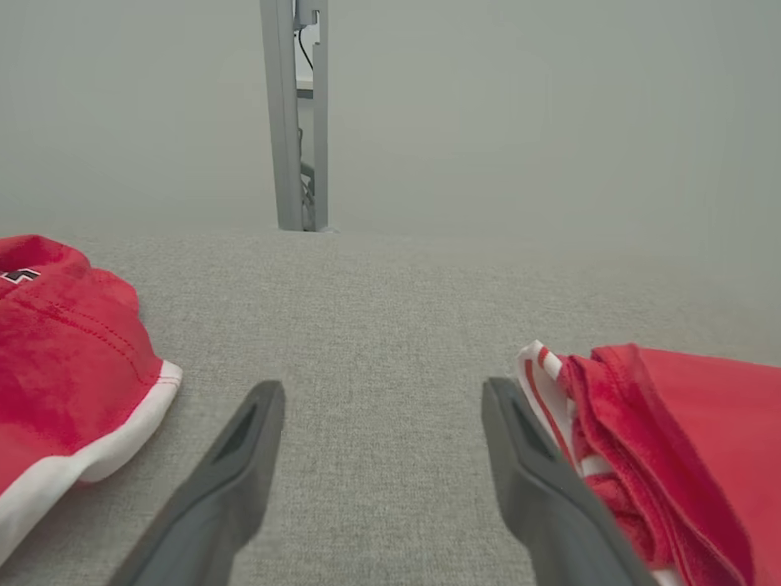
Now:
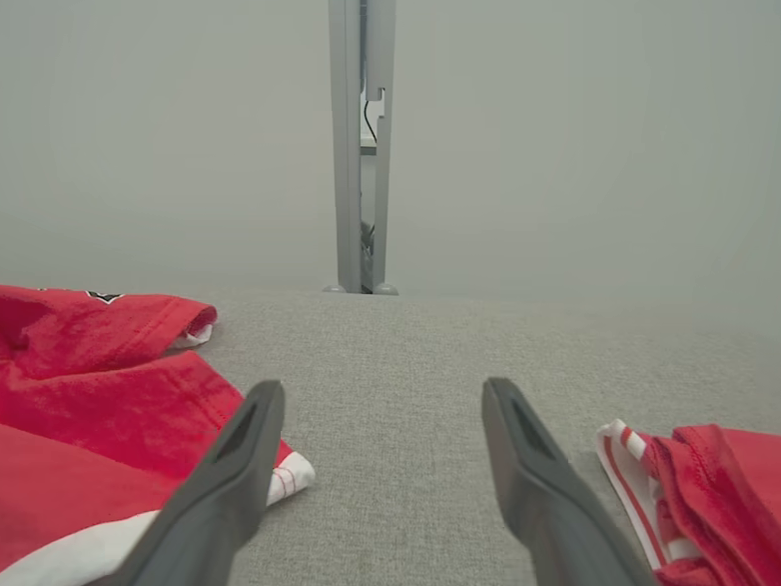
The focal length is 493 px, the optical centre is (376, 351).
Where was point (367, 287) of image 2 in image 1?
[307, 227]
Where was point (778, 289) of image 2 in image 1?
[716, 231]
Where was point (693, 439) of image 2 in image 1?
[610, 358]
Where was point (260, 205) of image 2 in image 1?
[189, 140]
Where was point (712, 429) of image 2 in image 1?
[629, 348]
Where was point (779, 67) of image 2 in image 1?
out of view
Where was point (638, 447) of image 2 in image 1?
[555, 367]
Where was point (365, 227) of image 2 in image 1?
[304, 167]
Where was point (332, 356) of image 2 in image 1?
[252, 289]
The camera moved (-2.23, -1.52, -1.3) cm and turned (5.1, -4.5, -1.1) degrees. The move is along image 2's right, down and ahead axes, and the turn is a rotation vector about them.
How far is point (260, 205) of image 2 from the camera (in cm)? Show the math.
Same point in image 1: (189, 140)
Lens distortion: small
Corrected for the turn = (189, 140) rotated by (-5.1, 4.5, 1.1) degrees = (241, 192)
Shift in x = 241 − 260 = -19 px
Pixels from centre = 241 − 376 = -135 px
Depth = (focal length × move right − pixels from centre × move ahead) ÷ shift = (493 × (-2.23) − (-135) × (-1.3)) ÷ (-19) = (-1099.39 − 175.5) ÷ (-19) = -1274.89 ÷ (-19) = 67.1 cm
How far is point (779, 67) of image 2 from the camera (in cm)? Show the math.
Same point in image 1: out of view, so can't triangulate
Depth by eye ≈ 55.0 cm
